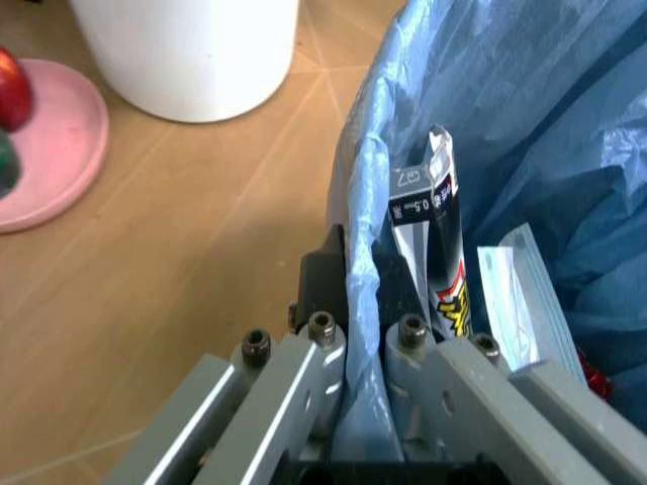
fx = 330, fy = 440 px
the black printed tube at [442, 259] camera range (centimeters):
15.6
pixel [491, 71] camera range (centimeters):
17.1
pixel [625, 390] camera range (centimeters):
17.7
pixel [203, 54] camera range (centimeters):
42.8
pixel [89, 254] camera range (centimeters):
39.9
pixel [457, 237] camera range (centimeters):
15.8
